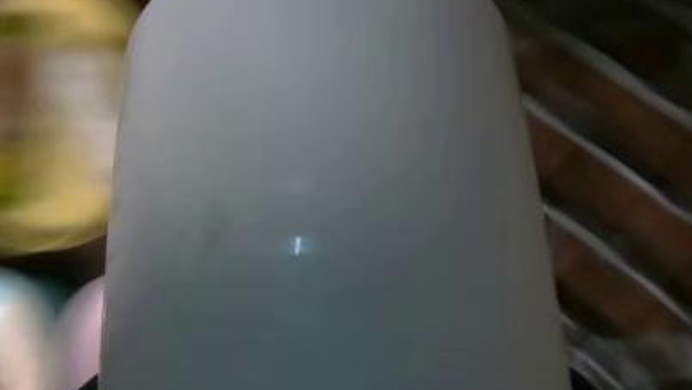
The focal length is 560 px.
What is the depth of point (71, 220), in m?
0.38
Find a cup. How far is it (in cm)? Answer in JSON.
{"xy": [321, 201], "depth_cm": 6.3}
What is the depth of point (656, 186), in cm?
27.2
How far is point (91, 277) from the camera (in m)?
0.38
